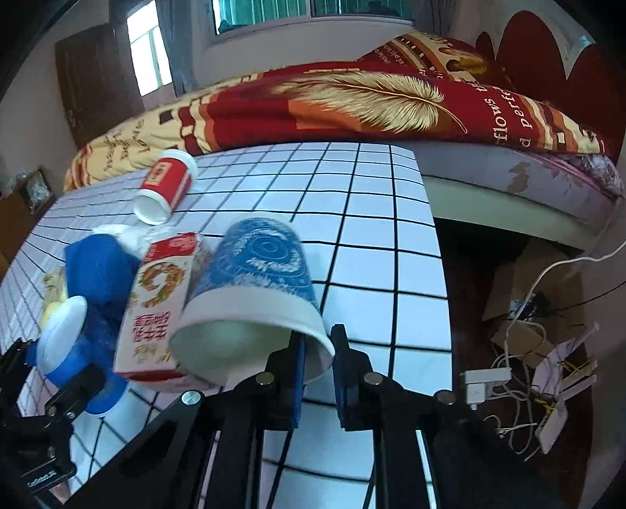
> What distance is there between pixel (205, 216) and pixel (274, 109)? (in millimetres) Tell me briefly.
From pixel (205, 216) to pixel (274, 109) it is 234 mm.
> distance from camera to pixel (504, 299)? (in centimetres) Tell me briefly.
In camera coordinates, pixel (504, 299) has a depth of 50.6 cm.
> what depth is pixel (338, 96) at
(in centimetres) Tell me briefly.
From the lens, pixel (338, 96) is about 31.0 cm away.
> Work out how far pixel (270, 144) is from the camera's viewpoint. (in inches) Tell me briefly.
Pixel (270, 144) sits 14.1 in from the camera.
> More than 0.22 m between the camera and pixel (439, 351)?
nope
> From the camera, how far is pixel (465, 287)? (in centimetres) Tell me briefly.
From the viewpoint of this photo, pixel (465, 287) is 63.8 cm away.
